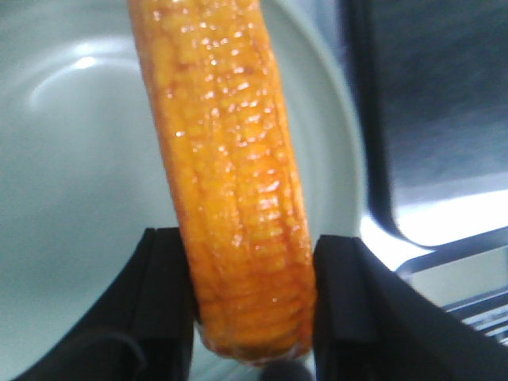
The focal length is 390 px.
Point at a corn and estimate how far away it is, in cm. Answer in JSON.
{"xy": [210, 71], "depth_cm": 8.6}
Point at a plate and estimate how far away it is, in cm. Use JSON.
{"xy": [83, 186], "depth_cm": 15.7}
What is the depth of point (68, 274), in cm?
15.5
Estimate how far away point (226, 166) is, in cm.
8.6
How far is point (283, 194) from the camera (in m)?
0.090
